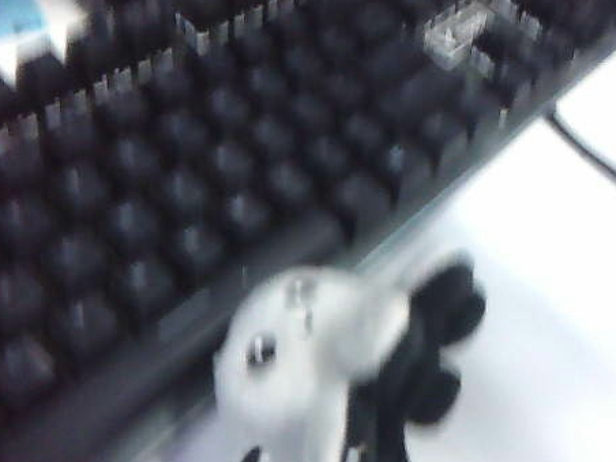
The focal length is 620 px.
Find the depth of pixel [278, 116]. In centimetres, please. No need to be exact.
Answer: Roughly 23 cm
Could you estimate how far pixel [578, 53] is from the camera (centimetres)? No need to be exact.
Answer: Roughly 28 cm
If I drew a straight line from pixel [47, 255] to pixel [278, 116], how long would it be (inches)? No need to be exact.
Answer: Roughly 4 in
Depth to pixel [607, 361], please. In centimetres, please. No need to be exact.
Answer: Roughly 23 cm
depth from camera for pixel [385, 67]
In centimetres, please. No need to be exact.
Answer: Roughly 25 cm
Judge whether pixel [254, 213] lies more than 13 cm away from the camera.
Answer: Yes
